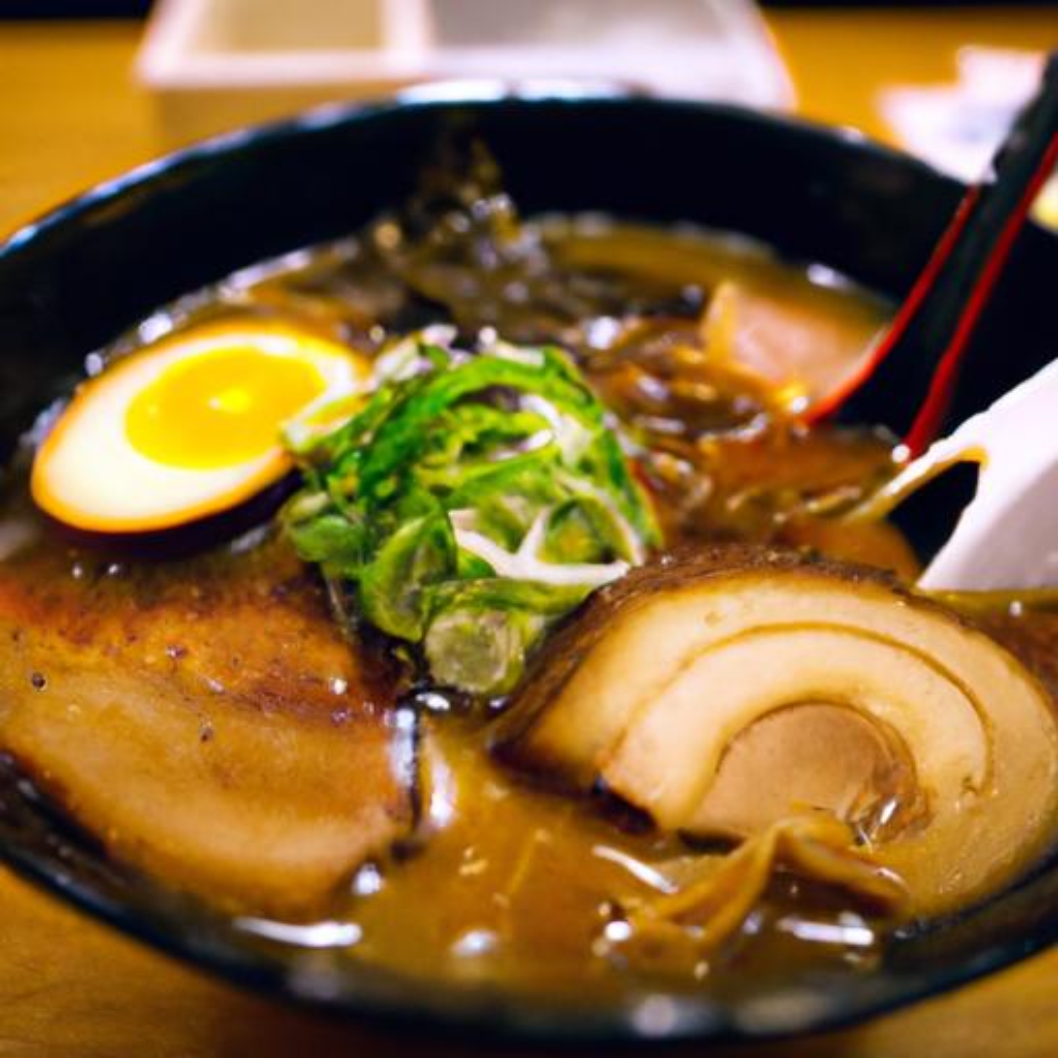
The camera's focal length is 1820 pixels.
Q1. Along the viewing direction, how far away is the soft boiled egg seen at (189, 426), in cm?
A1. 28.5 cm

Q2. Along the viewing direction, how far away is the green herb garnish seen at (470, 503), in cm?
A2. 26.1 cm

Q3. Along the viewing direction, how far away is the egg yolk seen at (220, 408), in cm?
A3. 28.8 cm

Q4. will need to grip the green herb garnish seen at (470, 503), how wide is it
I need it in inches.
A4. 2.1 in

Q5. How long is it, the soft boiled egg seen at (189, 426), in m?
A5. 0.054 m

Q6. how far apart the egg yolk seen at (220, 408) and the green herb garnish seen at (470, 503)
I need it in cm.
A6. 5.1 cm

